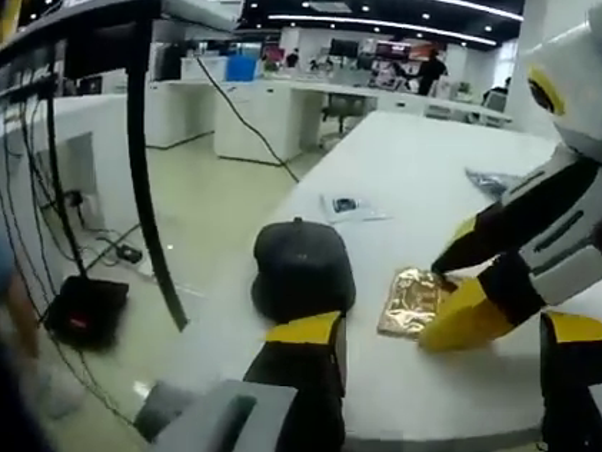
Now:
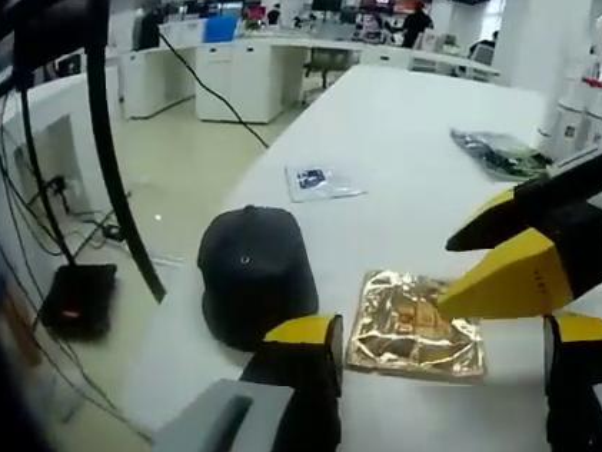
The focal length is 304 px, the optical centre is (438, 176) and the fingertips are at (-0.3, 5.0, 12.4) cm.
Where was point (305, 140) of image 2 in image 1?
[333, 175]
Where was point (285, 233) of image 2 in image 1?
[330, 240]
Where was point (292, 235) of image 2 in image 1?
[336, 242]
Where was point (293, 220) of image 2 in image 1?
[335, 232]
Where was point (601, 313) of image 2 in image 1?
[594, 313]
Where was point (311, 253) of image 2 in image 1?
[350, 258]
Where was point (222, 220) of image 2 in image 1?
[273, 228]
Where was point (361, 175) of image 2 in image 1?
[387, 204]
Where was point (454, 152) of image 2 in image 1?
[469, 188]
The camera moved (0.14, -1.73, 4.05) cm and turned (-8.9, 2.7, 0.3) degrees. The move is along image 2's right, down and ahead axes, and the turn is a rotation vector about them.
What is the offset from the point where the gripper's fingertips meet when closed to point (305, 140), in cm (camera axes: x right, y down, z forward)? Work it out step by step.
Match in image 1: (333, 175)
Lens distortion: too large to triangulate
Estimated depth ≈ 31.0 cm
Right of the camera ≈ -14.7 cm
Down from the camera ≈ -4.0 cm
Offset = (right, down, depth) − fingertips = (-14.7, -4.0, 31.0) − (-0.3, 5.0, 12.4) = (-14.4, -9.0, 18.6) cm
Is that point where the fingertips would close? no
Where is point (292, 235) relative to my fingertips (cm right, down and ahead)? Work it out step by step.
Match in image 1: (336, 242)
Lens distortion: noticeable, but triangulation still works here
Without the rotation = (336, 242) rotated by (8.9, -2.7, -0.3) degrees = (322, 195)
Parallax in y = 195 − 235 = -40 px
Pixels from centre = 195 − 176 = 19 px
Depth = (focal length × move down − pixels from centre × move ahead) ÷ parallax = (304 × (-1.73) − 19 × 4.05) ÷ (-40) = (-525.92 − 76.95) ÷ (-40) = -602.87 ÷ (-40) = 15.1 cm
Right of the camera ≈ -8.0 cm
Down from the camera ≈ 3.2 cm
Offset = (right, down, depth) − fingertips = (-8.0, 3.2, 15.1) − (-0.3, 5.0, 12.4) = (-7.7, -1.8, 2.7) cm
Is that point where the fingertips would close? no
